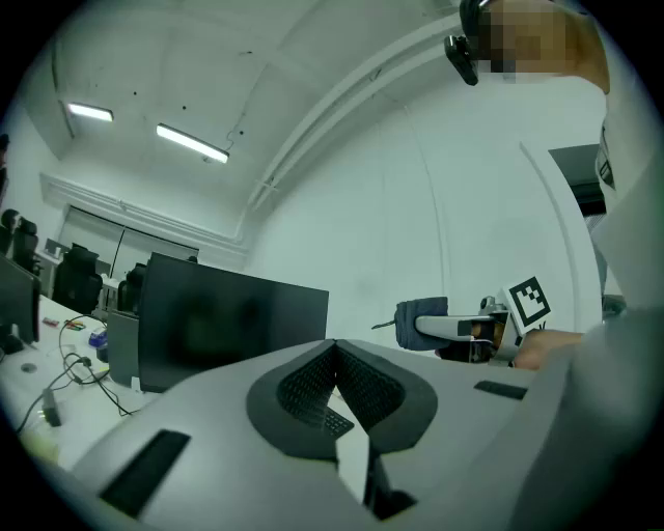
Query: Tell me the distance from the viewpoint to point column 440, row 257.
Result: 22.5 in
Query: Could you tell me how far apart the monitor at column 229, row 325 and point column 234, row 302 really are?
Result: 2.6 in
Query: I want to know how far the monitor at column 229, row 325 is from the camera.
Result: 14.7 in
